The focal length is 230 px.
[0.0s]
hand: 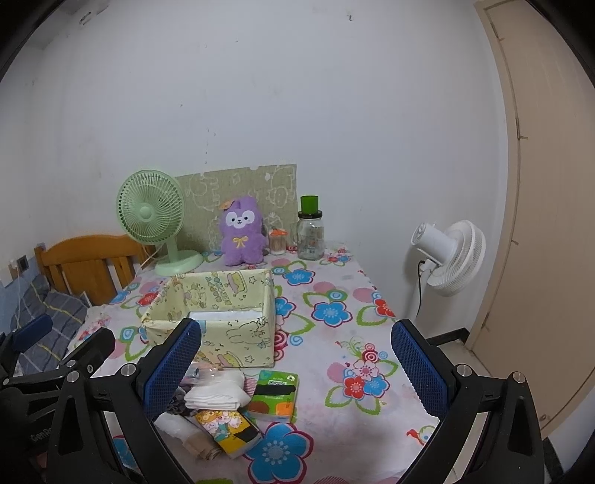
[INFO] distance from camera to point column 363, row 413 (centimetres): 23.5
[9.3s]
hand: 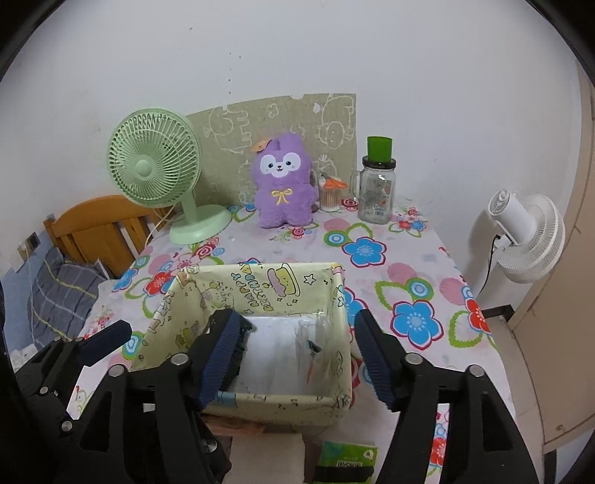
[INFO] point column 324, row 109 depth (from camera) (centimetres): 46.3
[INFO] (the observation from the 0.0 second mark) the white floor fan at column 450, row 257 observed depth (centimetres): 65.4
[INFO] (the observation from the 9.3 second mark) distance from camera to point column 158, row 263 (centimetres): 44.7
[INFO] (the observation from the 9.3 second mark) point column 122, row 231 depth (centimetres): 69.8
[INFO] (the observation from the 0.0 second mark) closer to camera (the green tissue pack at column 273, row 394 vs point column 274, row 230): green tissue pack at column 273, row 394
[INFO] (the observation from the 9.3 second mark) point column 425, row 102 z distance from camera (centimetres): 41.2
